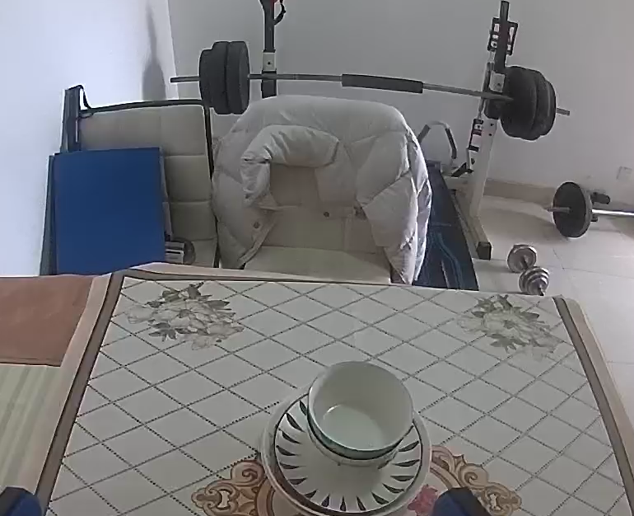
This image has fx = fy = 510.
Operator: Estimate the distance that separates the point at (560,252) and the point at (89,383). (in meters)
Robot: 2.28
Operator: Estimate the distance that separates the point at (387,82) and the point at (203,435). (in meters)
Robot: 1.75
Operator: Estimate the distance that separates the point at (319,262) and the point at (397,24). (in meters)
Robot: 1.42
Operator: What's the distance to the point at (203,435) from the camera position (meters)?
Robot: 0.60
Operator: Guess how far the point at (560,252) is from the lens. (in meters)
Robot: 2.32
